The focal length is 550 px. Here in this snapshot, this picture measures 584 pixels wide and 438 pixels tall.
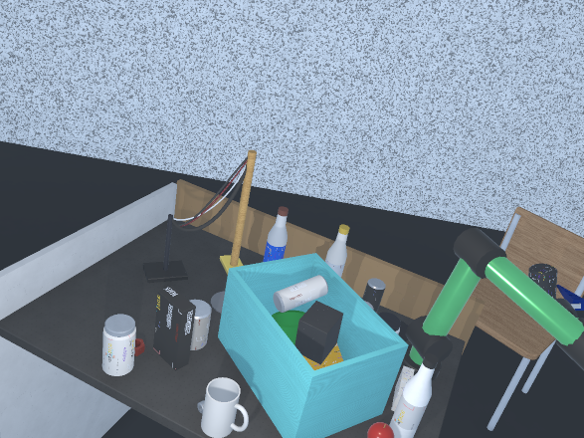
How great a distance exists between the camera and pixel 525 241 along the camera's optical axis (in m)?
2.513

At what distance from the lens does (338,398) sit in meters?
1.162

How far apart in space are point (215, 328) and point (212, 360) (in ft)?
0.390

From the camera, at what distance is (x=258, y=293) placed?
141.3 centimetres

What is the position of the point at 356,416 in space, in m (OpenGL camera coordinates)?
(0.148, -0.453, -1.246)

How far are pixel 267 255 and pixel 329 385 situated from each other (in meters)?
0.634

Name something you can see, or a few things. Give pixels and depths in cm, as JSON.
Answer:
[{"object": "box", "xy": [173, 328], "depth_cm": 126.5}, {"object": "bottle", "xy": [414, 400], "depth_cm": 118.6}, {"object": "mug", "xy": [222, 413], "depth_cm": 112.9}, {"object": "can", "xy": [300, 294], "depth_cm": 133.1}]

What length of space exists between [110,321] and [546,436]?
2.123 m

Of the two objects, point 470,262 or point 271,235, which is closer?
point 470,262

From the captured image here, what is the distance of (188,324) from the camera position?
49.57 inches

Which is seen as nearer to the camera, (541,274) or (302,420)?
(302,420)

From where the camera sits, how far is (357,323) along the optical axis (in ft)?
4.362

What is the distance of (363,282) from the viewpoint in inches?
68.39

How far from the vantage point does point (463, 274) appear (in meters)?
1.317

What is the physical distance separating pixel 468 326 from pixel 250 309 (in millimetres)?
742

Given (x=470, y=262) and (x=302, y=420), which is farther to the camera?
(x=470, y=262)

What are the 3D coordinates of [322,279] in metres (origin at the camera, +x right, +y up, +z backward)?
(0.077, -0.151, -1.365)

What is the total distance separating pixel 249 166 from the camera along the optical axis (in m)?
1.543
